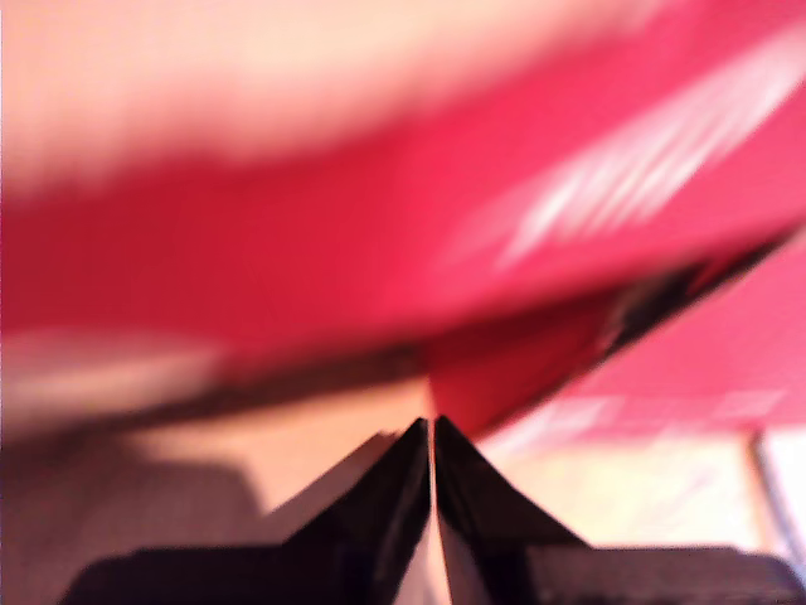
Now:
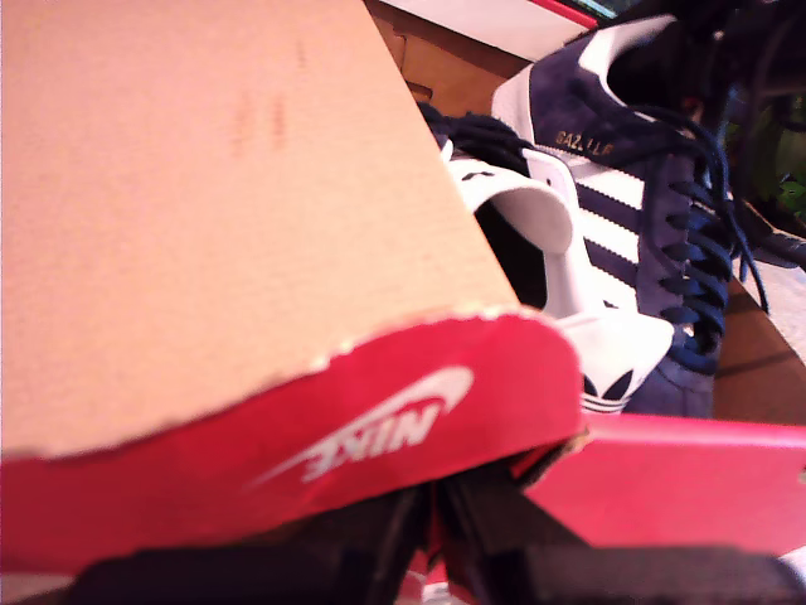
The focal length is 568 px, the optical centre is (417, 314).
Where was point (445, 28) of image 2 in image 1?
out of view
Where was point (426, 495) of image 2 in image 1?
on the gripper
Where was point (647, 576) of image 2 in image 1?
on the gripper
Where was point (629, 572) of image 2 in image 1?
on the gripper
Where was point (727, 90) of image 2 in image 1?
out of view
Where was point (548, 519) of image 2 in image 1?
on the gripper
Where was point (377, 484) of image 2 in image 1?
on the gripper
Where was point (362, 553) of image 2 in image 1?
on the gripper
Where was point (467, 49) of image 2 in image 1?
out of view
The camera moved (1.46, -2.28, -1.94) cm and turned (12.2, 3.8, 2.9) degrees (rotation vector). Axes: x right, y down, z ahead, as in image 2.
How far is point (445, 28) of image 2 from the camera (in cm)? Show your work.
Same point in image 1: out of view, so can't triangulate
Estimated depth: about 37.2 cm
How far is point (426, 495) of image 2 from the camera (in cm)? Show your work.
Same point in image 1: it moves with the camera, so can't triangulate
Estimated depth: about 10.9 cm
